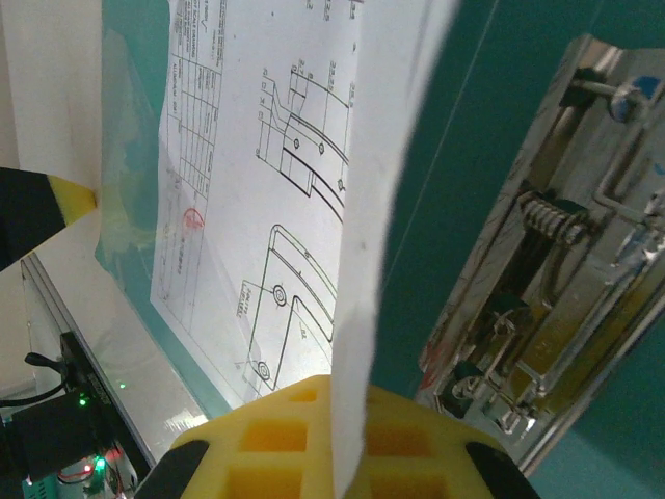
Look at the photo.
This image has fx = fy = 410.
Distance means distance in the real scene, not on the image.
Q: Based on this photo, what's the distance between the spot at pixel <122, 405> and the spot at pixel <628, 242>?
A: Approx. 37.8 centimetres
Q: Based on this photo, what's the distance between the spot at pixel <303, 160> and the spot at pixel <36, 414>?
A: Approx. 37.0 centimetres
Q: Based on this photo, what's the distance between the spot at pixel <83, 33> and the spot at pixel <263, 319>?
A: Approx. 23.1 centimetres
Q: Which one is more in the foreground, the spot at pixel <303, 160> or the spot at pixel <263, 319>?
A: The spot at pixel <303, 160>
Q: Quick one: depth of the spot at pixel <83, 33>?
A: Approx. 25.9 centimetres
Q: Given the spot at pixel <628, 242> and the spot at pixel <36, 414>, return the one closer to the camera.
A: The spot at pixel <628, 242>
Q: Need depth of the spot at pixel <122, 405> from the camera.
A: Approx. 34.3 centimetres
